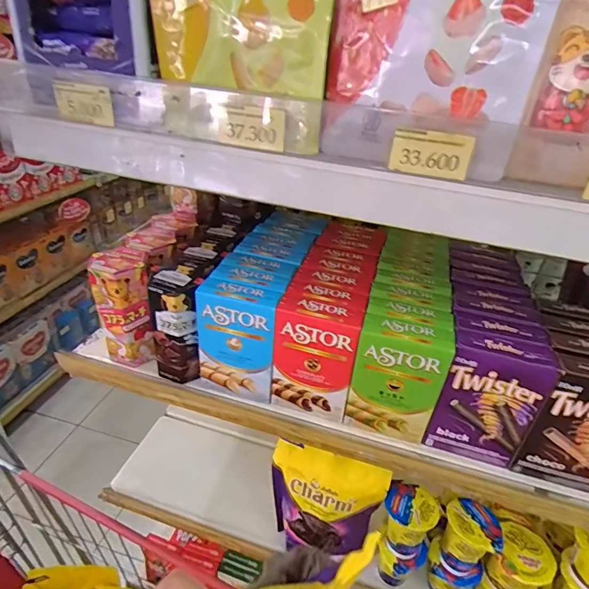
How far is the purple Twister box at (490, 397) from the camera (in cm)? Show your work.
Opposite edges: (512, 339), (474, 459)
Real span ~ 12.6 cm
Apparent span = sqrt((512 - 474)**2 + (459 - 339)**2) = 126 px
Focal length ~ 420 px
Depth = focal length * real span / apparent span = 420 * 12.6 / 126 = 42.0 cm
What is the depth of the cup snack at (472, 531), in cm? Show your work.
Opposite edges: (471, 499), (471, 565)
Real span ~ 8.5 cm
Apparent span = 565 - 499 = 66 px
Depth = focal length * real span / apparent span = 420 * 8.5 / 66 = 54.1 cm
